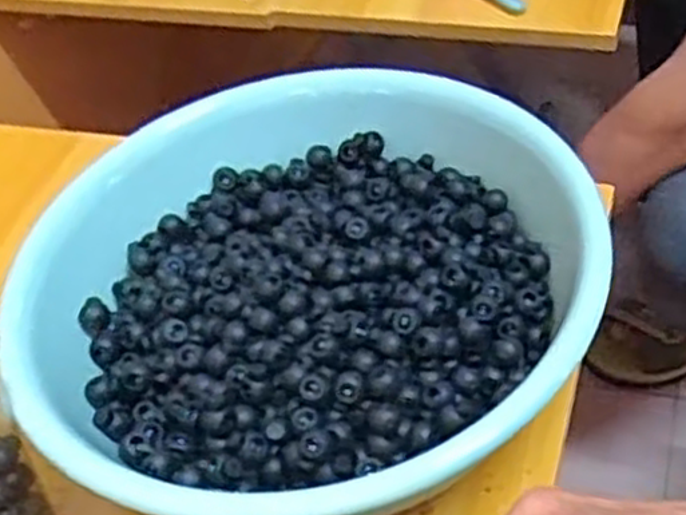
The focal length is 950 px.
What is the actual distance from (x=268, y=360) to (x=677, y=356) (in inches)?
28.69

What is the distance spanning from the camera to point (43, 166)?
0.755 meters

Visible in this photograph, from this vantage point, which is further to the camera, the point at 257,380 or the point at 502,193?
the point at 502,193

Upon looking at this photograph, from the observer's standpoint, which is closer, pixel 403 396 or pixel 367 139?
pixel 403 396

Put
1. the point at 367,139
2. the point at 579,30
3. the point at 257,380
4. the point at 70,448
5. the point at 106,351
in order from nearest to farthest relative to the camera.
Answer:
the point at 70,448
the point at 257,380
the point at 106,351
the point at 367,139
the point at 579,30

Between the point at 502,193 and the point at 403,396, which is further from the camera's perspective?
the point at 502,193

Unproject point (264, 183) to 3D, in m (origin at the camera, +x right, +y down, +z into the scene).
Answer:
(-0.047, -0.045, 0.601)

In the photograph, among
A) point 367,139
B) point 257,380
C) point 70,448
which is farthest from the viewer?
point 367,139

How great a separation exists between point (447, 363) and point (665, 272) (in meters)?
0.326

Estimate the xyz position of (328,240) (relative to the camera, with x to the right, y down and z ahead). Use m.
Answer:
(-0.007, -0.009, 0.536)

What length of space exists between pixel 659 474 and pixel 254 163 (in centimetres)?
63.5

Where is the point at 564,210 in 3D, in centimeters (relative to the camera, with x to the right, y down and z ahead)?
(12.3, -2.6, 51.3)

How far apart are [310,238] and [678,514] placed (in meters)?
0.283

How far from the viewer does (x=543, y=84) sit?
140.3 centimetres

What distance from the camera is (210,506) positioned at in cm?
39.5

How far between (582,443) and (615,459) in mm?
41

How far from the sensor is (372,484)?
38.8 centimetres

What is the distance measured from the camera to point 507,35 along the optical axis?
0.775m

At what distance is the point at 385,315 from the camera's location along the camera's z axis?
1.566ft

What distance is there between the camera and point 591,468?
1.002 metres

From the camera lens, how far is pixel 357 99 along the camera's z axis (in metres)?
0.584

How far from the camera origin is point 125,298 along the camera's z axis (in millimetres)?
545

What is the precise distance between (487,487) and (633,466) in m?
0.592
